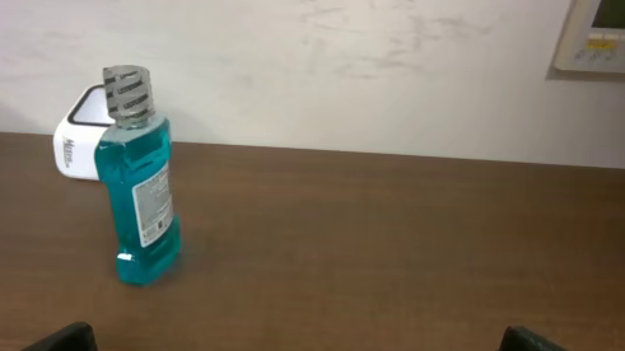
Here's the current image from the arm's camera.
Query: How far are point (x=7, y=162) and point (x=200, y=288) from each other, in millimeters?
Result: Approximately 380 mm.
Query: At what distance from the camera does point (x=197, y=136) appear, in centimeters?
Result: Approximately 63.2 cm.
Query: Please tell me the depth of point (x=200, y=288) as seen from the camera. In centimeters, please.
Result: Approximately 34.9 cm.
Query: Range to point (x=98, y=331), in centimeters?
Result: Approximately 29.8 cm.
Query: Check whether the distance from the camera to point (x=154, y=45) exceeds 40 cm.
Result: Yes.
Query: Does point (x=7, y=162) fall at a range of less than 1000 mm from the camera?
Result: Yes.
